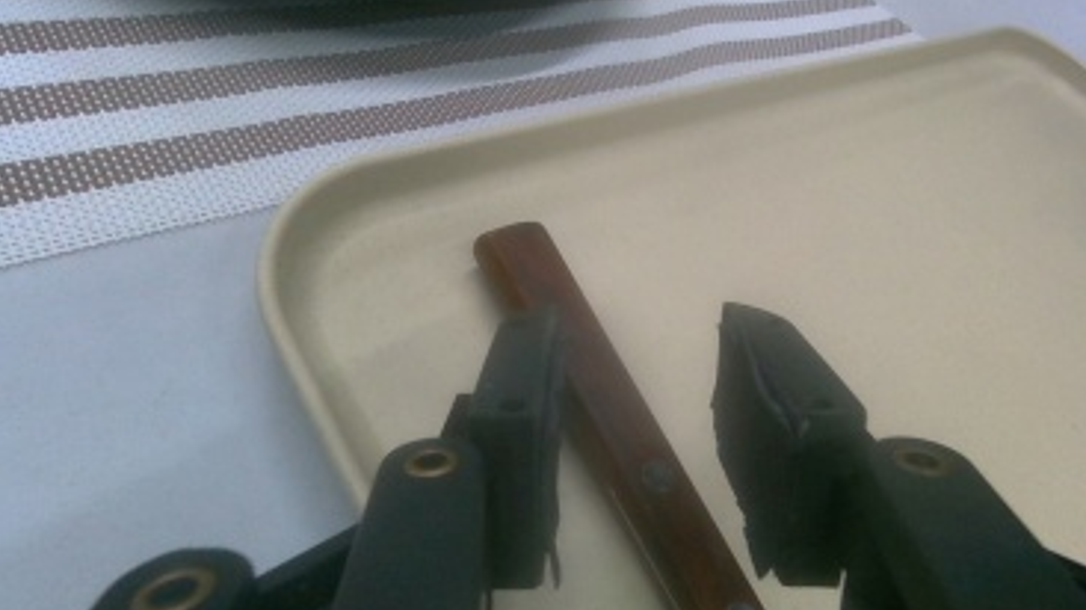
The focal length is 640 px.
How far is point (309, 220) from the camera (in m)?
0.130
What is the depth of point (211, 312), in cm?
12.2
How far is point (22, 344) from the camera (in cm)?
10.9
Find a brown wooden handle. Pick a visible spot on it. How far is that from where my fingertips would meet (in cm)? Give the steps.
Where the fingertips would meet: at (632, 362), depth ≈ 11.4 cm
Brown wooden handle: at (543, 270), depth ≈ 13.4 cm
Forward = object depth - fingertip depth = 13.4 - 11.4 = 2.0 cm
Right of the fingertips ≈ -1.7 cm
Down from the fingertips ≈ -1.8 cm
Straight-line distance = √(forward² + right² + down²) = √(2.0² + (-1.7)² + (-1.8)²) = 3.2 cm
